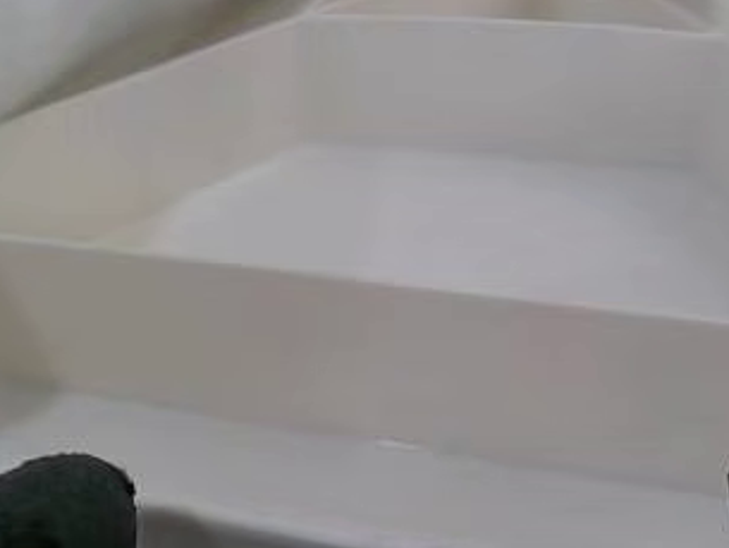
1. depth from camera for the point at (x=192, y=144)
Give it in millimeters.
220
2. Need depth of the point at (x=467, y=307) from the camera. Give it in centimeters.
13.4
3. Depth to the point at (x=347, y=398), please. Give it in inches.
6.0
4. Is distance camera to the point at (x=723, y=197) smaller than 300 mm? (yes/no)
Yes
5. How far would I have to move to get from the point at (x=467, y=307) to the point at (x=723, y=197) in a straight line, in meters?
0.096
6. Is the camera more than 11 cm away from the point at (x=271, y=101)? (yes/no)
Yes
